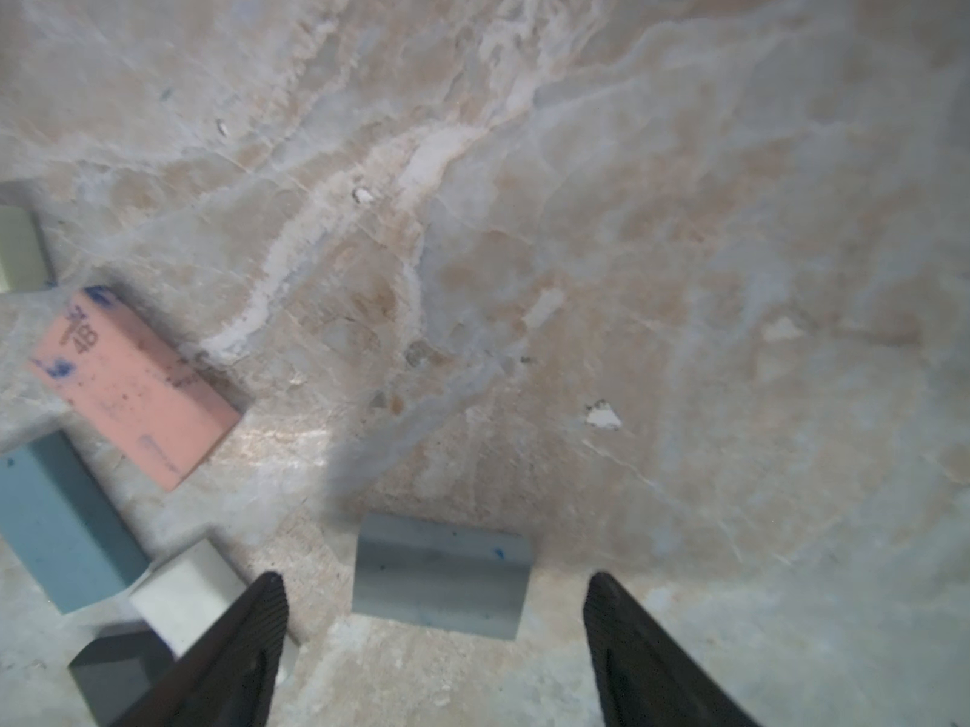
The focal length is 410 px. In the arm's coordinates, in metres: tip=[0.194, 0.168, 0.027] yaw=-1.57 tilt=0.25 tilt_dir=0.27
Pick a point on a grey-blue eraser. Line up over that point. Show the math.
Grey-blue eraser: at (439, 576)
Where the gripper would land: (443, 570)
Gap right in the image ≈ -0.001 m
Gap up in the image ≈ -0.002 m
Image right, in the arm's axes = (cos(yaw), sin(yaw)) = (cos(-1.57), sin(-1.57)) = (0.001, -1.000)
Image up, in the arm's axes = (-sin(yaw), cos(yaw)) = (1.000, 0.001)
Move = gap right * image right + gap up * image up = -0.001 * (0.001, -1.000) + (-0.002) * (1.000, 0.001) = (-0.002, 0.001) m
Goal = tip + move = (0.194, 0.168) + (-0.002, 0.001) = (0.192, 0.169) m
Length of the move = sqrt((-0.002)^2 + 0.001^2) = 0.002 m
Lined up already (within 0.02 m)? 0.002 < 0.02, so yes
